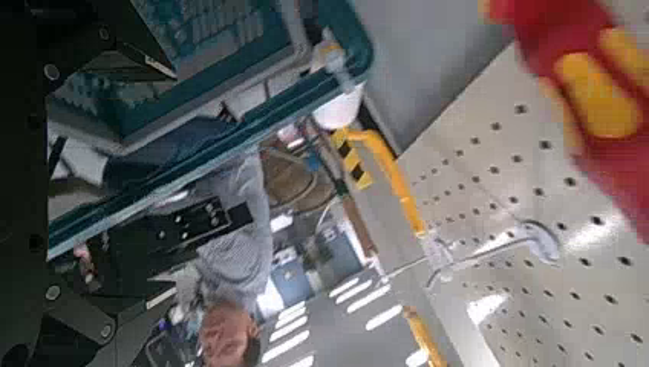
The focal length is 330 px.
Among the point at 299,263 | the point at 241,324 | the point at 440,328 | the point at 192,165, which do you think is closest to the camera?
the point at 192,165

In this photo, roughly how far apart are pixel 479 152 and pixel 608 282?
0.128 meters

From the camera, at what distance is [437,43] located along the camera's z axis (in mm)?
317

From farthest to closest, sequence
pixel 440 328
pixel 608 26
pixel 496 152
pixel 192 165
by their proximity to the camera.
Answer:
pixel 440 328 → pixel 496 152 → pixel 192 165 → pixel 608 26

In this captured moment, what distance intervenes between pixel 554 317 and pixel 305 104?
0.993ft

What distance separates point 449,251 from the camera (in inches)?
16.52

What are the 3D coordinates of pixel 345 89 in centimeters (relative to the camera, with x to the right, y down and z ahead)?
(0.8, -4.1, 13.7)

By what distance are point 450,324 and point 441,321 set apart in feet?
0.209

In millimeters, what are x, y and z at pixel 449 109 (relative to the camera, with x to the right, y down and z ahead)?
(109, -70, 295)

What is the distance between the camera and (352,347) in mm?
3838

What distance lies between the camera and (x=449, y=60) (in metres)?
0.312

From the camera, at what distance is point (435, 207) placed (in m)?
0.400

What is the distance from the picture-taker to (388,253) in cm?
244.0

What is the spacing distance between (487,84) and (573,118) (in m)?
0.168

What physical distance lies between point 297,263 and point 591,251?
4.272 m

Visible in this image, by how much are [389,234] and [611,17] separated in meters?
2.194

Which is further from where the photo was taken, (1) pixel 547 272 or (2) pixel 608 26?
(1) pixel 547 272

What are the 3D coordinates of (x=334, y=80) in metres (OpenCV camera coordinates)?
(0.003, -0.045, 0.138)

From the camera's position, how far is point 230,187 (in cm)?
118.7

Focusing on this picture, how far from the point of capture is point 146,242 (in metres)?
0.283

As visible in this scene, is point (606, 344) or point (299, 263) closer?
point (606, 344)

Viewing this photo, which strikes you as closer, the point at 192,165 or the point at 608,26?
the point at 608,26

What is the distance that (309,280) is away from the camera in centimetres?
440.1
